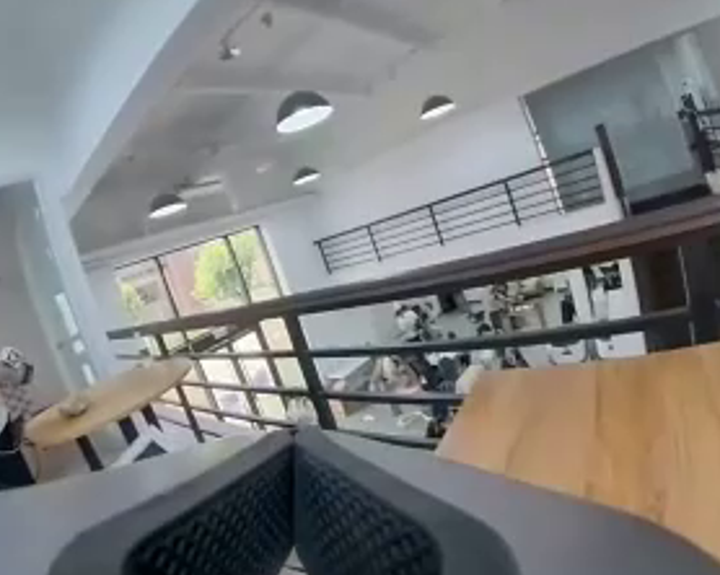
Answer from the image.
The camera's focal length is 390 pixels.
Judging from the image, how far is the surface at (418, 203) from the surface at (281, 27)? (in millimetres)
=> ~3271 mm
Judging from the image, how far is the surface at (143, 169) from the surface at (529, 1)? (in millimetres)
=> ~5842 mm
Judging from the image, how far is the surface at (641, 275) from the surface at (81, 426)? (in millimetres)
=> ~4337 mm
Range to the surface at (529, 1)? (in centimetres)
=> The depth is 435.1 cm.
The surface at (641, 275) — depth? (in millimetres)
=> It's about 3374 mm away.
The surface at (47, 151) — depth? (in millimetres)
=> Looks like 2226 mm.
